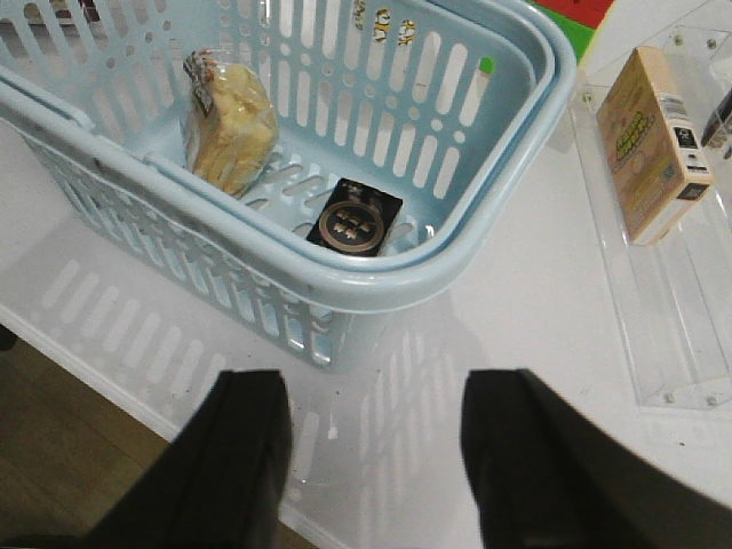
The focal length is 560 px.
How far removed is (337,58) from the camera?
1.359ft

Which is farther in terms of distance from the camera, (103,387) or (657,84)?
(657,84)

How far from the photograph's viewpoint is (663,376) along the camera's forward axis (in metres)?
0.423

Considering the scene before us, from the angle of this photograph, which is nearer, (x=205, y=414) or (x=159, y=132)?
(x=205, y=414)

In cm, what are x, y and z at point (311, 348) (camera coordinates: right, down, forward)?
(-3.2, 5.4, 35.2)

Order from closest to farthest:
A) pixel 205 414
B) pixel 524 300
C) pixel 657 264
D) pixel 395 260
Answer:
1. pixel 205 414
2. pixel 395 260
3. pixel 524 300
4. pixel 657 264

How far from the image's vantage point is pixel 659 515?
6.6 cm

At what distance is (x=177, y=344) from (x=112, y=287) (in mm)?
69

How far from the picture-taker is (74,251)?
1.400 feet

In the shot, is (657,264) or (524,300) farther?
(657,264)

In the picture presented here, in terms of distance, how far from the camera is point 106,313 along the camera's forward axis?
402mm

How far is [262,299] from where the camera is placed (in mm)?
331

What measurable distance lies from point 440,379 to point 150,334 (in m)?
0.207

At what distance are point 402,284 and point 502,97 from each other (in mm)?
188

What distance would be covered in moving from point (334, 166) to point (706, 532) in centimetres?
44.2

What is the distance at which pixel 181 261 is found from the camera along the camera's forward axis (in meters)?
0.364

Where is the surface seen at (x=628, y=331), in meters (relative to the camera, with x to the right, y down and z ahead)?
(0.206, 0.054, 0.440)

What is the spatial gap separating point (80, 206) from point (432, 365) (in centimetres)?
27.5

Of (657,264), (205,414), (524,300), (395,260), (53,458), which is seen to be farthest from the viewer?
(53,458)

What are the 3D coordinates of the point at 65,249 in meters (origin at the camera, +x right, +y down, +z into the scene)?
(-0.223, -0.008, 0.426)

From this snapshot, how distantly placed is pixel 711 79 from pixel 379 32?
29.5 centimetres

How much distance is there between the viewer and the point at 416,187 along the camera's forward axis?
1.509 ft

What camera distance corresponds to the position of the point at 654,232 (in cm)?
46.8
